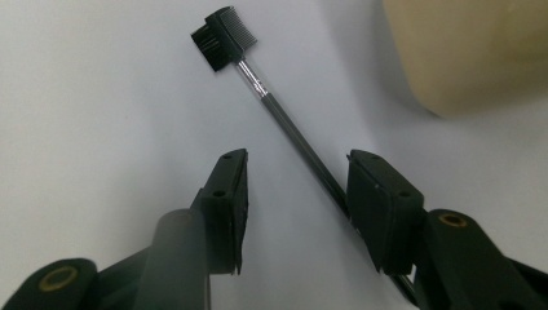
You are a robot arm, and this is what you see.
Question: Camera distance of the cup at <465, 52>? Tell me briefly.
Answer: It's roughly 0.080 m from the lens.

Question: Looking at this photo, would you say the point at <505, 35> is nearer to the camera than the brush at <272, 102>? (yes/no)
Answer: yes

Question: Compare the depth of the point at <255, 141> and the point at <163, 231>; which is closer to the camera? Tell me briefly.
Answer: The point at <163, 231> is closer.

Question: Work out how far the point at <62, 52> is from the camera's viewpoint. Tell me briefly.
Answer: Looks like 0.146 m.

Question: What distance is the point at <278, 100> from the camera at? Tell me briefly.
Answer: 0.134 m or so.

Question: How far is the point at <436, 75> from me, looking through this camera? Tell me briefly.
Answer: Roughly 0.099 m from the viewpoint.

